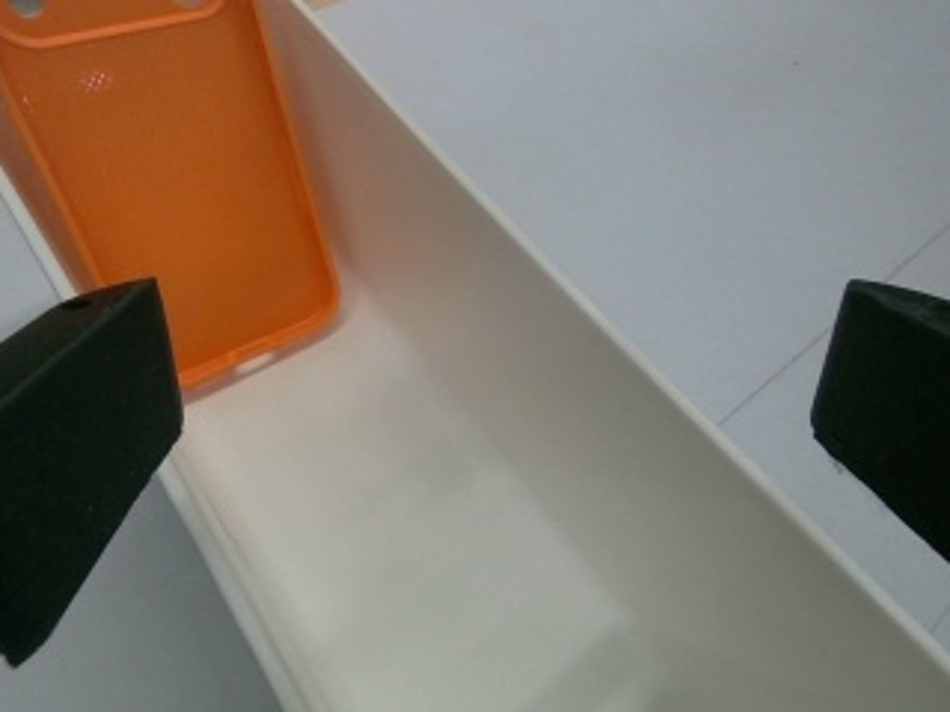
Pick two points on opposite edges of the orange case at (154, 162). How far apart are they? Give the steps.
Physical size ≈ 7.4 cm
Opposite edges: (54, 203), (285, 109)
Size in pixels = √((285 − 54)² + (203 − 109)²) = 249 px
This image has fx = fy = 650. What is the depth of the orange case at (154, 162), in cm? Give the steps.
Distance from the camera = focal length × physical size ÷ size in pixels = 650 × 7.4 ÷ 249 = 19.3 cm
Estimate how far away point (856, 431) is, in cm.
8.2
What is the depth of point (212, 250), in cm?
21.1
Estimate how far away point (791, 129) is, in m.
0.341
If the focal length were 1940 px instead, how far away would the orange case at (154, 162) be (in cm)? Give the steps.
Distance from the camera = focal length × physical size ÷ size in pixels = 1940 × 7.4 ÷ 249 = 57.7 cm
